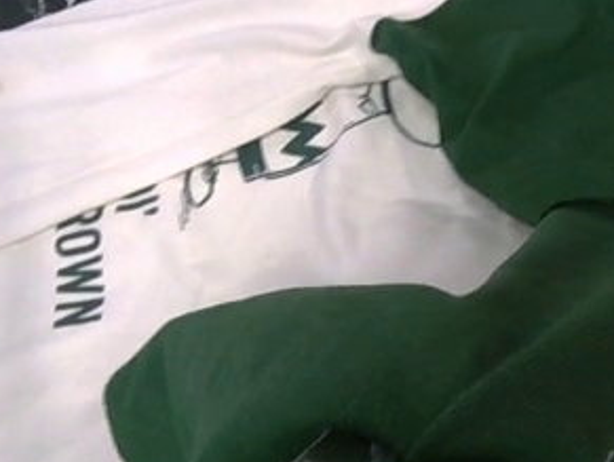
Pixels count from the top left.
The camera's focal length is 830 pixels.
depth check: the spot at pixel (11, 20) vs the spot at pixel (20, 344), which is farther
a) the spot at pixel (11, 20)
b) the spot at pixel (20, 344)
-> a)
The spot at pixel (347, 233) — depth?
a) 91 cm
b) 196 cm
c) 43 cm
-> c)
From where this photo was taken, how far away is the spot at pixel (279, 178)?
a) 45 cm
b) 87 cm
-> a)
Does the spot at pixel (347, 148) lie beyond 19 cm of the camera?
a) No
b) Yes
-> b)
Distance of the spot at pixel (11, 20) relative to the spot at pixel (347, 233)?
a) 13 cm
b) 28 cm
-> b)
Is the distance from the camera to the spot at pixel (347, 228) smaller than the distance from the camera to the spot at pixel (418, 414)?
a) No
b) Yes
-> a)
